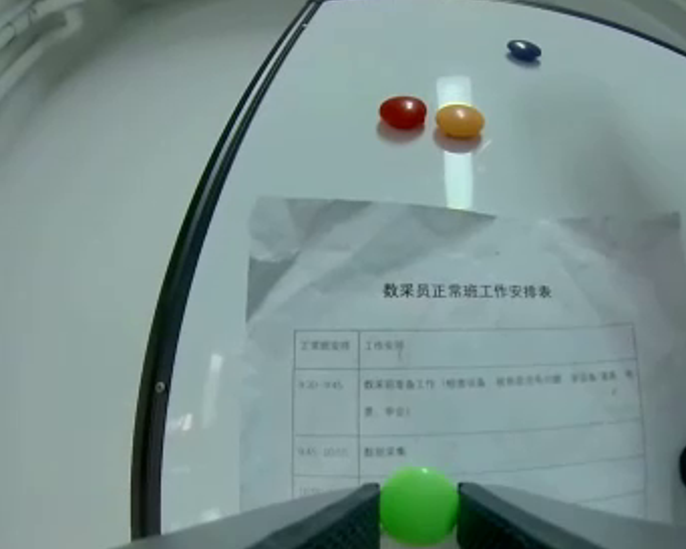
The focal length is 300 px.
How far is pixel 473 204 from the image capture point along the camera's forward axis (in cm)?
15.8

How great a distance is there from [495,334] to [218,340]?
0.138 meters

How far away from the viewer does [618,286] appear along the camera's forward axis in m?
0.117

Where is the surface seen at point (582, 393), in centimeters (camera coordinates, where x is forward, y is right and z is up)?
(10.0, 10.5, -5.0)

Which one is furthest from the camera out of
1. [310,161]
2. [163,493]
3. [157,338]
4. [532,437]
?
[310,161]

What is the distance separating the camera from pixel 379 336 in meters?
0.134

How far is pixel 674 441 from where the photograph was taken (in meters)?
0.075

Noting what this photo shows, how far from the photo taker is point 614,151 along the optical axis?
0.523ft

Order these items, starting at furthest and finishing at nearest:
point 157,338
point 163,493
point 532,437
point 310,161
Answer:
point 310,161, point 157,338, point 163,493, point 532,437

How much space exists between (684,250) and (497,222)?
0.433 ft

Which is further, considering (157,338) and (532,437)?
(157,338)

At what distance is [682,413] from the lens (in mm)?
78

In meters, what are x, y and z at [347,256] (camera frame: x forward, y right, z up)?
(0.153, 0.002, 0.009)

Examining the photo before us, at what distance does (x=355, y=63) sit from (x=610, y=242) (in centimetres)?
23.9

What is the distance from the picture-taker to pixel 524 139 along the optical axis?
0.572ft

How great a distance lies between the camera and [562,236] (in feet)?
0.441

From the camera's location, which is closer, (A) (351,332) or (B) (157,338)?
(A) (351,332)

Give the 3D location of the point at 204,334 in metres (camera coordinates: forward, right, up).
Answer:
(0.159, -0.075, -0.030)

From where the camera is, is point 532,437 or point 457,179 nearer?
point 532,437

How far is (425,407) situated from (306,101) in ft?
0.743

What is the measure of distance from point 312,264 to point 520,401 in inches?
4.65

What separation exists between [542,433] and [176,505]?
0.182 metres

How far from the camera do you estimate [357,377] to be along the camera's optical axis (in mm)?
129
